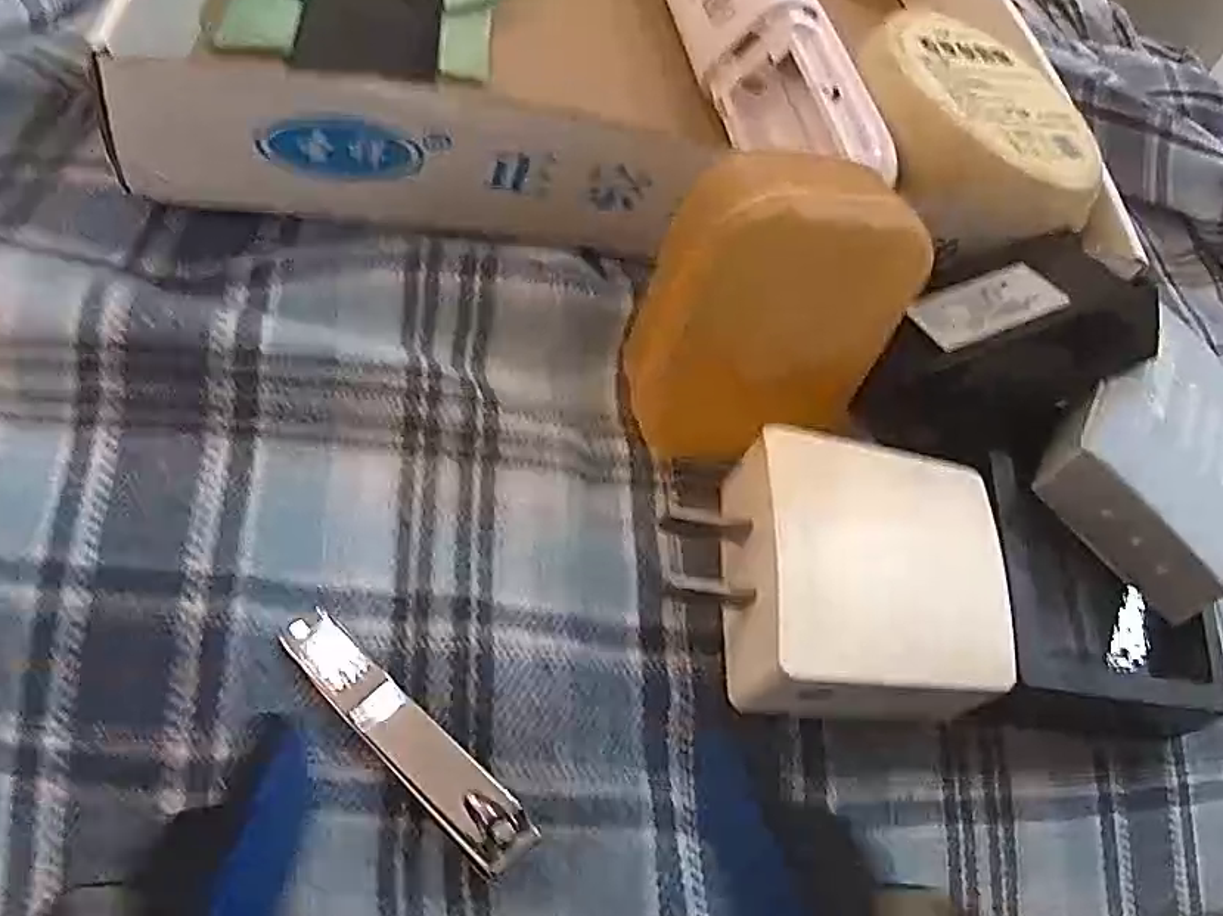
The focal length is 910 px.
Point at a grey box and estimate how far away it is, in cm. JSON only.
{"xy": [1148, 471], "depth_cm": 14.4}
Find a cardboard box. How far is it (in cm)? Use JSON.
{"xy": [357, 152], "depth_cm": 16.0}
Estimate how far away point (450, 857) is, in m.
0.13
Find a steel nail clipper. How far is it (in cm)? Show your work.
Pixel: (410, 747)
Edge pixels: (303, 618), (514, 856)
Size in pixels = √((514 - 303)² + (856 - 618)²) = 318 px
Real size ≈ 4.9 cm
Distance from the camera = focal length × real size / size in pixels = 910 × 4.9 / 318 = 14.0 cm
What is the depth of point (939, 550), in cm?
14.5
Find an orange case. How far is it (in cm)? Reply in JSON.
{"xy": [773, 300], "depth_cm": 13.7}
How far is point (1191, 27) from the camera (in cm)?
115.7
